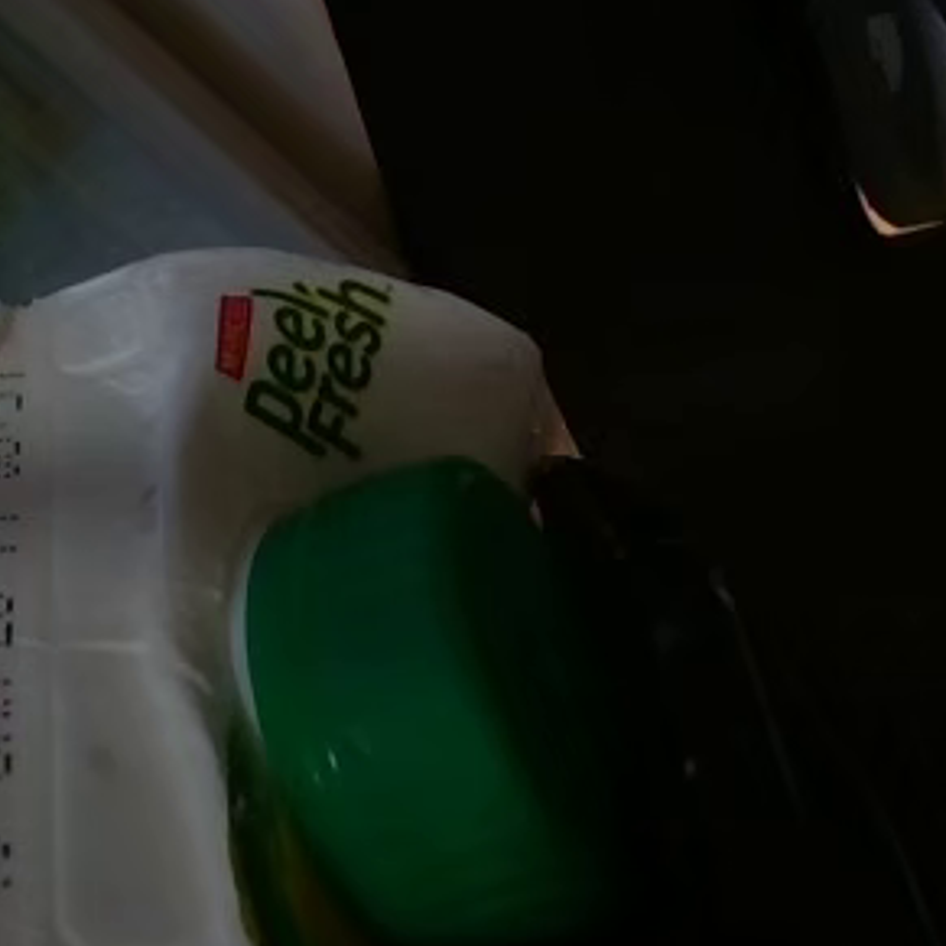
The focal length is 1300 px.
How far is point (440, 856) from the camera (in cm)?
6.8
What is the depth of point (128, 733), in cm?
7.2
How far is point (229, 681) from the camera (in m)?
0.07
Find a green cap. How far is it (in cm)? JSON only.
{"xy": [417, 668], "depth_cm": 6.9}
